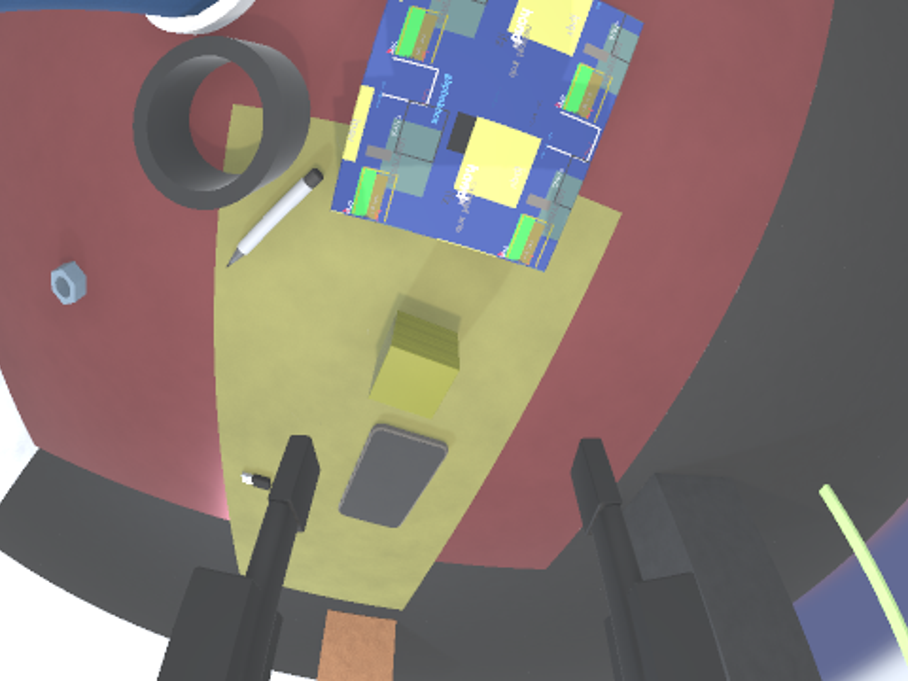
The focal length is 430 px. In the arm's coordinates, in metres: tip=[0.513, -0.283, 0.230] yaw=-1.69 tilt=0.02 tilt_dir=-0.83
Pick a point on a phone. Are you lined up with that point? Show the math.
Phone: at (390, 475)
Where the gripper would land: (444, 271)
Gap right in the picture ≈ -0.049 m
Gap up in the picture ≈ -0.196 m
Picture right, in the arm's axes = (cos(yaw), sin(yaw)) = (cos(-1.69), sin(-1.69)) = (-0.119, -0.993)
Picture up, in the arm's axes = (-sin(yaw), cos(yaw)) = (0.993, -0.119)
Move = gap right × picture right + gap up × picture up = -0.049 × (-0.119, -0.993) + (-0.196) × (0.993, -0.119) = (-0.189, 0.072) m
Target = tip + move = (0.513, -0.283) + (-0.189, 0.072) = (0.324, -0.211) m
Length of the move = √((-0.189)² + 0.072²) = 0.202 m
Lined up (within 0.02 m)? 0.202 ≥ 0.02, so no
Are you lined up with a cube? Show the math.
Cube: at (415, 366)
Where the gripper would land: (444, 271)
Gap right in the picture ≈ -0.018 m
Gap up in the picture ≈ -0.043 m
Picture right, in the arm's axes = (cos(yaw), sin(yaw)) = (cos(-1.69), sin(-1.69)) = (-0.119, -0.993)
Picture up, in the arm's axes = (-sin(yaw), cos(yaw)) = (0.993, -0.119)
Move = gap right × picture right + gap up × picture up = -0.018 × (-0.119, -0.993) + (-0.043) × (0.993, -0.119) = (-0.041, 0.023) m
Target = tip + move = (0.513, -0.283) + (-0.041, 0.023) = (0.472, -0.260) m
Length of the move = √((-0.041)² + 0.023²) = 0.047 m
Lined up (within 0.02 m)? 0.047 ≥ 0.02, so no
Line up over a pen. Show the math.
Pen: at (277, 212)
Where the gripper would land: (444, 271)
Gap right in the picture ≈ -0.105 m
Gap up in the picture ≈ 0.048 m
Picture right, in the arm's axes = (cos(yaw), sin(yaw)) = (cos(-1.69), sin(-1.69)) = (-0.119, -0.993)
Picture up, in the arm's axes = (-sin(yaw), cos(yaw)) = (0.993, -0.119)
Move = gap right × picture right + gap up × picture up = -0.105 × (-0.119, -0.993) + 0.048 × (0.993, -0.119) = (0.060, 0.099) m
Target = tip + move = (0.513, -0.283) + (0.060, 0.099) = (0.573, -0.184) m
Length of the move = √(0.060² + 0.099²) = 0.116 m
Lined up before moving (within 0.02 m)? 0.116 ≥ 0.02, so no
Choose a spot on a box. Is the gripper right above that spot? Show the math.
Box: at (483, 120)
Where the gripper would land: (444, 271)
Gap right in the picture ≈ 0.020 m
Gap up in the picture ≈ 0.101 m
Picture right, in the arm's axes = (cos(yaw), sin(yaw)) = (cos(-1.69), sin(-1.69)) = (-0.119, -0.993)
Picture up, in the arm's axes = (-sin(yaw), cos(yaw)) = (0.993, -0.119)
Move = gap right × picture right + gap up × picture up = 0.020 × (-0.119, -0.993) + 0.101 × (0.993, -0.119) = (0.098, -0.032) m
Target = tip + move = (0.513, -0.283) + (0.098, -0.032) = (0.611, -0.315) m
Length of the move = √(0.098² + (-0.032)²) = 0.103 m
Lined up (within 0.02 m)? 0.103 ≥ 0.02, so no
